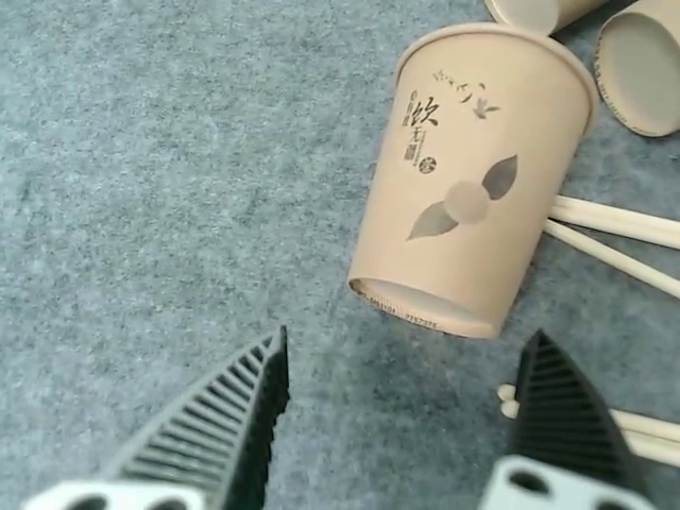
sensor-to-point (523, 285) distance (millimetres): 168
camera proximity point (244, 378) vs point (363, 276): point (244, 378)
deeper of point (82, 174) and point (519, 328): point (82, 174)
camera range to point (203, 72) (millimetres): 215
